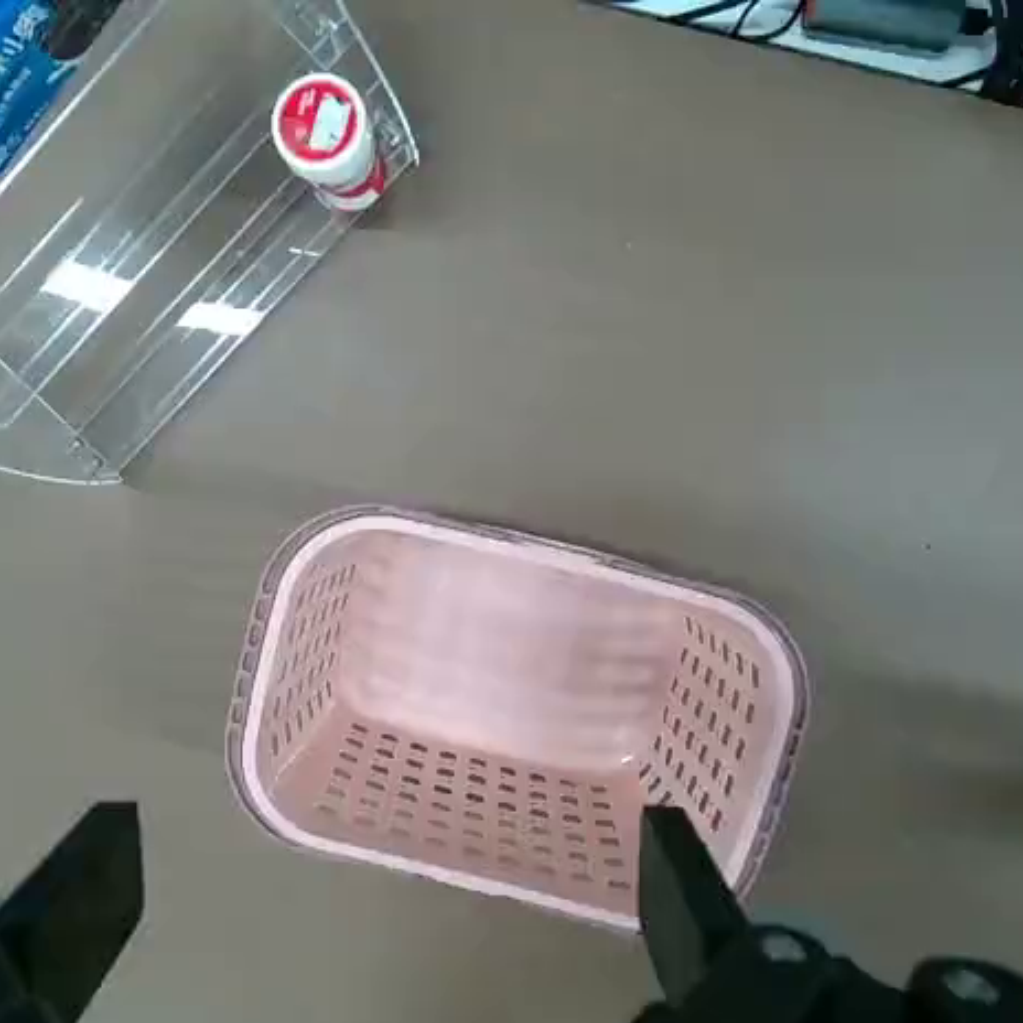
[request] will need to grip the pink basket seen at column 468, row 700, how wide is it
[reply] 19.8 centimeters
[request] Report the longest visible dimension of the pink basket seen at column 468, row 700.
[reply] 29.8 centimeters
